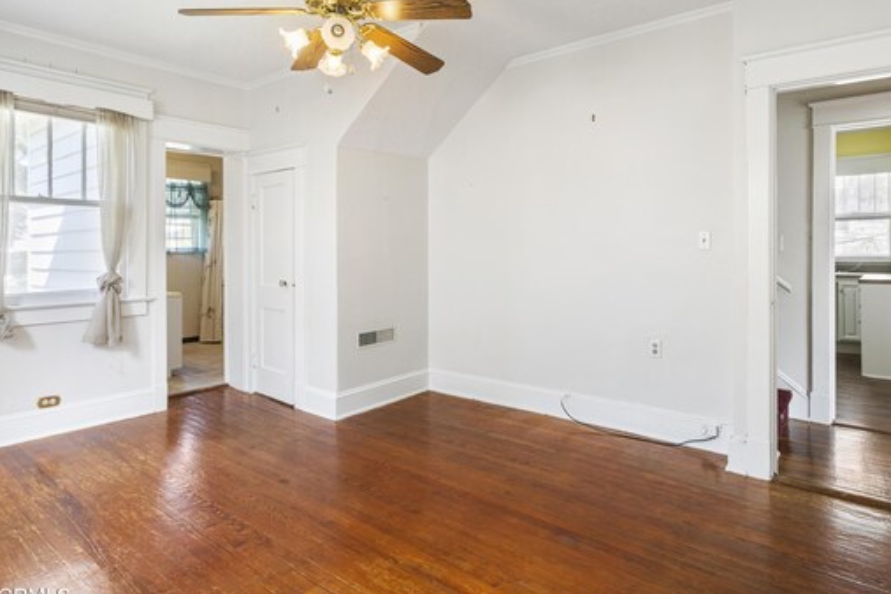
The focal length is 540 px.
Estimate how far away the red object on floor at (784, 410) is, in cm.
350.2
